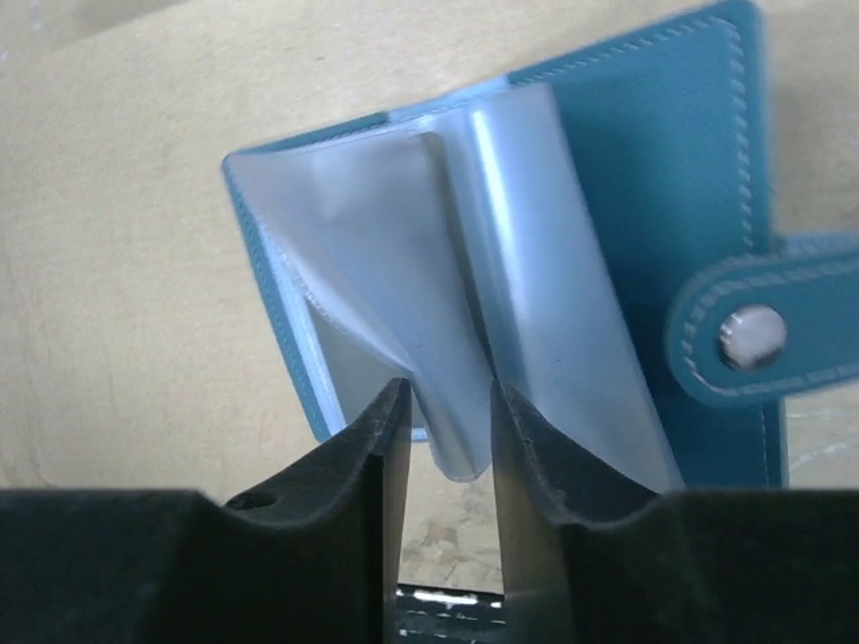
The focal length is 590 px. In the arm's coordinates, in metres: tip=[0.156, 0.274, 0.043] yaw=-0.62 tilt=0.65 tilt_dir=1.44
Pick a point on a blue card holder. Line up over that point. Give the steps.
Blue card holder: pixel (657, 90)
Spot straight below the gripper: (454, 386)
Offset right in the picture ≈ 0.042 m
Offset up in the picture ≈ 0.072 m
Picture right, in the arm's axes = (cos(yaw), sin(yaw)) = (cos(-0.62), sin(-0.62)) = (0.814, -0.581)
Picture up, in the arm's axes = (-sin(yaw), cos(yaw)) = (0.581, 0.814)
Move = offset right × picture right + offset up × picture up = 0.042 × (0.814, -0.581) + 0.072 × (0.581, 0.814) = (0.076, 0.034) m
New position = tip + move = (0.156, 0.274) + (0.076, 0.034) = (0.232, 0.308) m
Distance to move = √(0.076² + 0.034²) = 0.083 m
Lined up before moving (within 0.02 m)? 0.083 ≥ 0.02, so no
